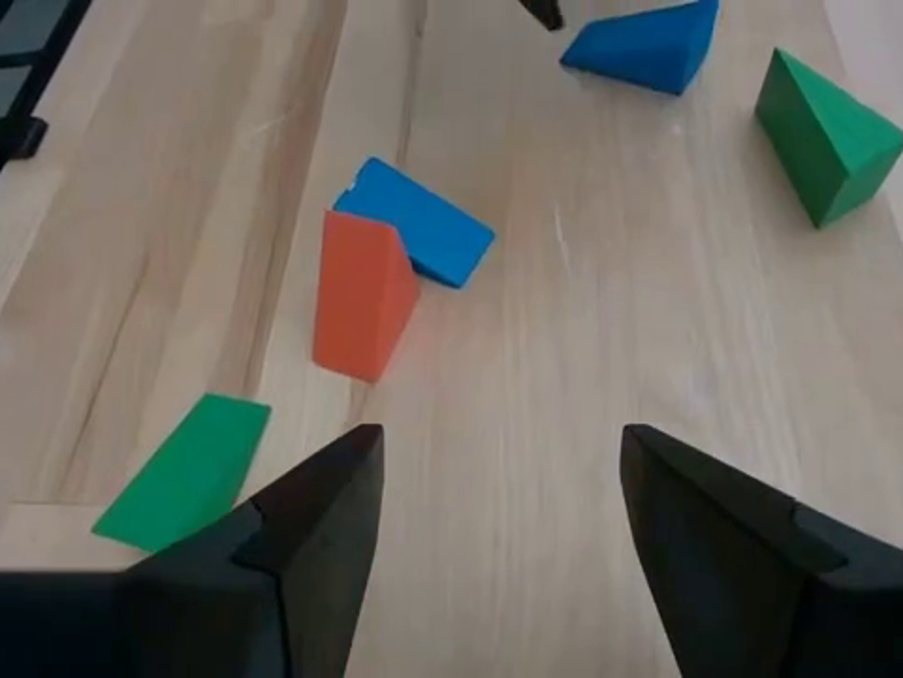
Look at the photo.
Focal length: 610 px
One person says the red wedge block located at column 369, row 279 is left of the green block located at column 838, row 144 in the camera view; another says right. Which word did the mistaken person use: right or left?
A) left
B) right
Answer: B)
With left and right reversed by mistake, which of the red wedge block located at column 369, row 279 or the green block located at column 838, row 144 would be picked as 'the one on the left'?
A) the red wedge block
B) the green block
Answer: B)
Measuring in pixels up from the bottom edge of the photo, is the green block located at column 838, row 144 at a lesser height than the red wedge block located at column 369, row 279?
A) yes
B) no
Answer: B)
